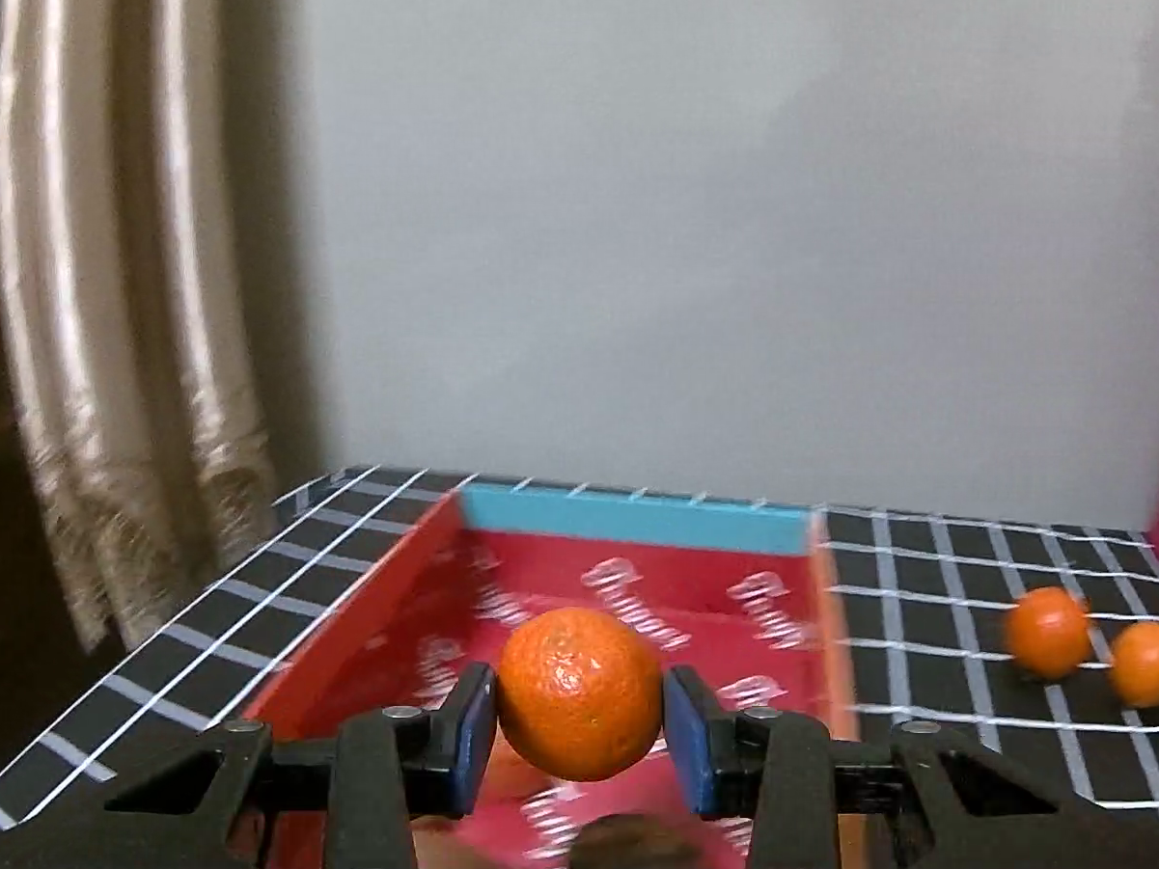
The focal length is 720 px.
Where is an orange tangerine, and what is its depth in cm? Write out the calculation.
Position in the image: (580, 693)
Endpoints: (579, 608), (579, 783)
Apparent size = 783 - 608 = 175 px
Physical size ≈ 3.7 cm
Depth = focal length × physical size / apparent size = 720 × 3.7 / 175 = 15.2 cm
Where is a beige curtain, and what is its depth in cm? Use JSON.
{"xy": [100, 277], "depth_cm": 42.3}
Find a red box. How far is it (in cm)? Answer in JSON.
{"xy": [409, 576], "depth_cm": 29.5}
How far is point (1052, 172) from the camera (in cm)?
35.4
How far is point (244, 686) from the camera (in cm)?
29.4
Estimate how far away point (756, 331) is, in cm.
46.0
